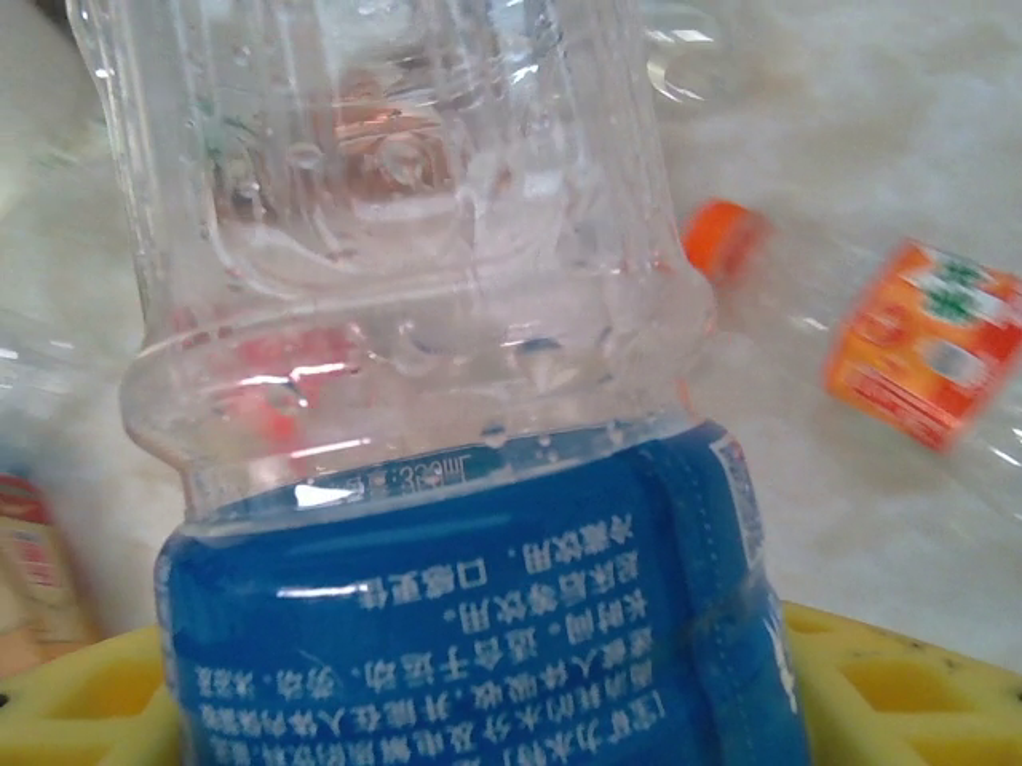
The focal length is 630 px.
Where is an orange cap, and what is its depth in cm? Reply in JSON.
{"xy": [722, 240], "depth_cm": 23.1}
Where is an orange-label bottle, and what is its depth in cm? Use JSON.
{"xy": [926, 343], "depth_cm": 17.2}
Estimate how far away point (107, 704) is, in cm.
7.0
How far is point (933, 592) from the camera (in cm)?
19.8
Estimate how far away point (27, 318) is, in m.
0.412
